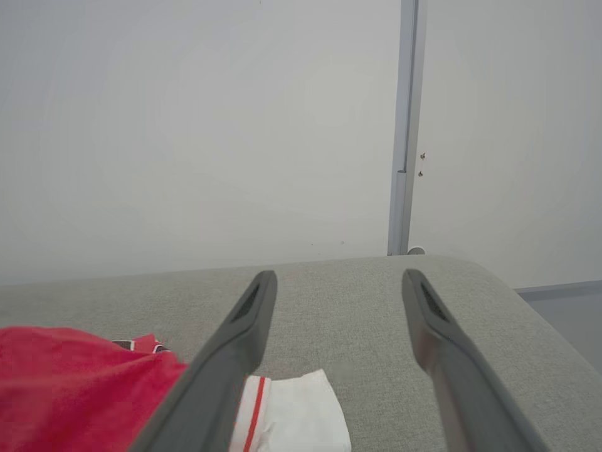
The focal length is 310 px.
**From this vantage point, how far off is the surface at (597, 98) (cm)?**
63.5 cm.

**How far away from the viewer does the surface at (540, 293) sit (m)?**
0.857 m.

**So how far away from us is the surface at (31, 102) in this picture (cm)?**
53.1 cm.

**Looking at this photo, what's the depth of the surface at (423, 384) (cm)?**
27.7 cm.

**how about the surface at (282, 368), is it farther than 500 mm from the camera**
No.

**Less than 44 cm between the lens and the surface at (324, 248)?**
No.

